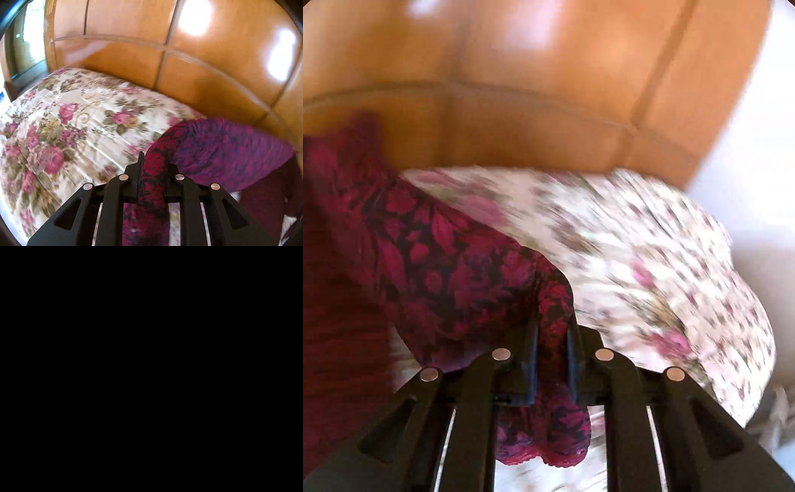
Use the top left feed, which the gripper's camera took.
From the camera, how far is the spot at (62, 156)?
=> 5.9 in
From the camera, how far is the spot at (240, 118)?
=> 12.3 in
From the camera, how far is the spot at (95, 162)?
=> 6.3 in
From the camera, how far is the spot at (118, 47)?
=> 13.1 in
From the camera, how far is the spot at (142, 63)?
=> 13.7 in
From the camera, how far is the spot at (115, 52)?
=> 13.8 in
